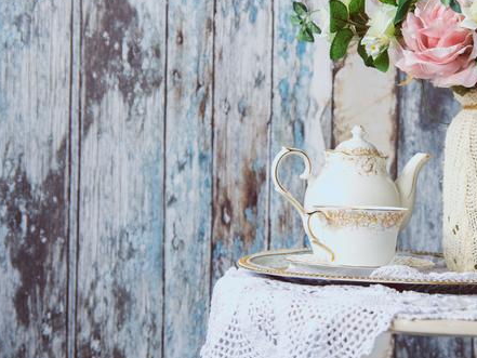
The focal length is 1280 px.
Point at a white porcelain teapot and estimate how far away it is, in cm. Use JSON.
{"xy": [353, 177], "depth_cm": 150.3}
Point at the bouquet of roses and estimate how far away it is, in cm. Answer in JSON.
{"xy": [450, 2], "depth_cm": 141.1}
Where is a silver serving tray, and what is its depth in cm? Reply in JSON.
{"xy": [348, 277], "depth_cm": 138.3}
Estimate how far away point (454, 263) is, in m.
1.488
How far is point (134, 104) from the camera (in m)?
1.939
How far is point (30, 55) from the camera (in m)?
1.951
